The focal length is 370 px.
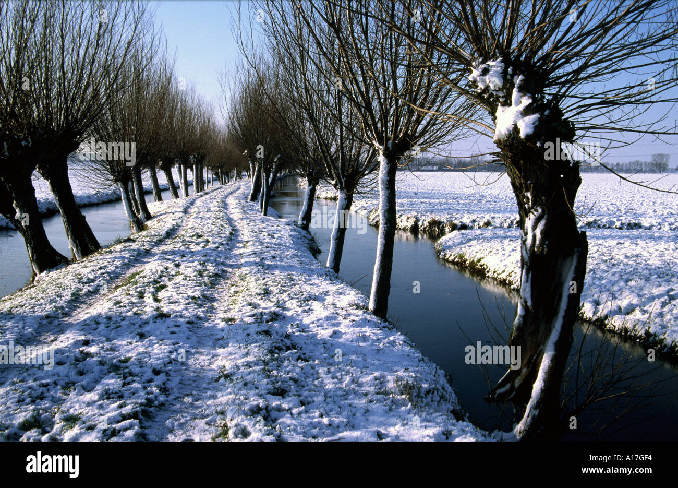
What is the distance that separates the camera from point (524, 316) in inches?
186

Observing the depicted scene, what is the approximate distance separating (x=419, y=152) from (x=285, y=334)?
4.61 meters

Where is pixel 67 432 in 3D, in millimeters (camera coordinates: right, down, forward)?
(-3033, 2099, 4109)

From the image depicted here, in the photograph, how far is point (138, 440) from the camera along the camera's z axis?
13.4 feet

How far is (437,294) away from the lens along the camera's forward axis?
1292 cm

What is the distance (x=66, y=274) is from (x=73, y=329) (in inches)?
179

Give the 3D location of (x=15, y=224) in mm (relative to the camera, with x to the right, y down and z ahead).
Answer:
(-9705, -595, 11070)

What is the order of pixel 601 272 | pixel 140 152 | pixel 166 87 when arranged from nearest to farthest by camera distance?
pixel 601 272, pixel 140 152, pixel 166 87

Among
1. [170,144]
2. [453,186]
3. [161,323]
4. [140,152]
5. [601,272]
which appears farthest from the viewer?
[453,186]

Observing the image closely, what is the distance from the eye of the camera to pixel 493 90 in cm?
449

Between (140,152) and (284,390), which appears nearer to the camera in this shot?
(284,390)

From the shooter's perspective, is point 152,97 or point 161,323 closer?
point 161,323

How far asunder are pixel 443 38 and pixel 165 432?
8142mm

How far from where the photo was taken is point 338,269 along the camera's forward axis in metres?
12.5

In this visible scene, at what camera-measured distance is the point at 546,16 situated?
4477mm

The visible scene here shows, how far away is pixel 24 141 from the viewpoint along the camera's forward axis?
1001 centimetres

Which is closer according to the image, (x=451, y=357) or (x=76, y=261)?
(x=451, y=357)

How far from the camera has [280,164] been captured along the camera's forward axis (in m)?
24.0

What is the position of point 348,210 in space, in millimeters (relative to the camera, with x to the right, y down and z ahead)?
(296, -1083, 11961)

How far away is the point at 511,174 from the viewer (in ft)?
15.5

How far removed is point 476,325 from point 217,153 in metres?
42.7

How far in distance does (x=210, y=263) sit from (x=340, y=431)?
27.3ft

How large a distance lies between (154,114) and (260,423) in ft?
55.7
